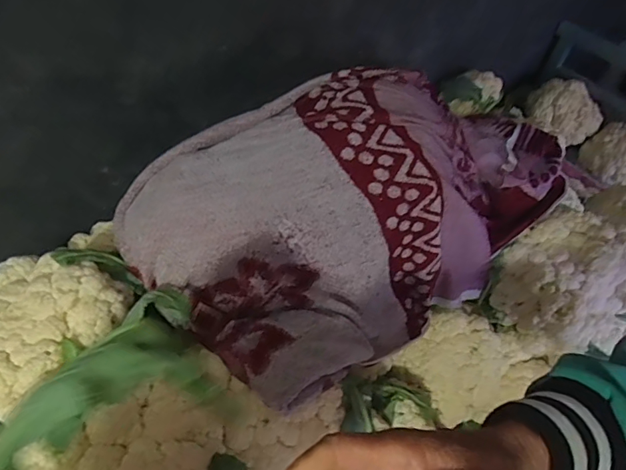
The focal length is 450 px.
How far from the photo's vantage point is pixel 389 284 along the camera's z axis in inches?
22.60

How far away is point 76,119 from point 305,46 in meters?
0.34

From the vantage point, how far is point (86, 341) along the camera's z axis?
446 mm

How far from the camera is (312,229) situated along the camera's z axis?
1.598 ft

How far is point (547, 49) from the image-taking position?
3.886ft

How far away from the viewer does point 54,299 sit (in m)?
0.45

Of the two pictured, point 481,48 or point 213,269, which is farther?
point 481,48

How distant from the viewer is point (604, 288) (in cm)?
64.6

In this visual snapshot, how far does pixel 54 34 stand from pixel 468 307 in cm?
67.8

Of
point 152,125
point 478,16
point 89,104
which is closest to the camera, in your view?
point 89,104

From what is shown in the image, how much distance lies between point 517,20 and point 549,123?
252mm

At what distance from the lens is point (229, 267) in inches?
17.65

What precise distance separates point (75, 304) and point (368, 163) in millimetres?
344

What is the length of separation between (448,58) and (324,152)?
2.147 ft

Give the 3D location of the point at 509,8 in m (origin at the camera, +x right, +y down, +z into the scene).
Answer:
(0.431, -0.498, 1.007)

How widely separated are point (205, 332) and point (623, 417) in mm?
351

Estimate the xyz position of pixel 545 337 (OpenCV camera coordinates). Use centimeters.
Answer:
(32.8, 14.5, 65.0)

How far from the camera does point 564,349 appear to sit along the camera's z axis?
2.133 feet

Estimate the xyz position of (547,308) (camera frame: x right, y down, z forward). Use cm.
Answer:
(32.1, 10.1, 63.1)

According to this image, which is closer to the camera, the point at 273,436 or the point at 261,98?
the point at 273,436

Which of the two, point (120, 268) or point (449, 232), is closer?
point (120, 268)

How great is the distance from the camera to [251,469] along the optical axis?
40.6 centimetres

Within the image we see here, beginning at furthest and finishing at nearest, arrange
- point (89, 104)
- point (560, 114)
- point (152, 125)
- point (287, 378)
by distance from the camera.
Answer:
1. point (560, 114)
2. point (152, 125)
3. point (89, 104)
4. point (287, 378)
